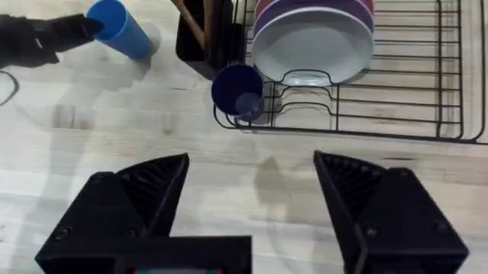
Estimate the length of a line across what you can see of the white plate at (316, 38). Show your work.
True span ≈ 17.0 cm
Opposite edges: (252, 46), (372, 46)
Span in pixels = 372 − 252 = 120 px
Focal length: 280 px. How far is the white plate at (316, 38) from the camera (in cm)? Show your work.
Distance from the camera = focal length × true span ÷ span in pixels = 280 × 17.0 ÷ 120 = 39.7 cm
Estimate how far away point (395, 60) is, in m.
0.484
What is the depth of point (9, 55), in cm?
36.6
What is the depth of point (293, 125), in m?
0.495
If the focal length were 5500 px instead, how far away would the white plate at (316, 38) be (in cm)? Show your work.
Distance from the camera = focal length × true span ÷ span in pixels = 5500 × 17.0 ÷ 120 = 779.2 cm
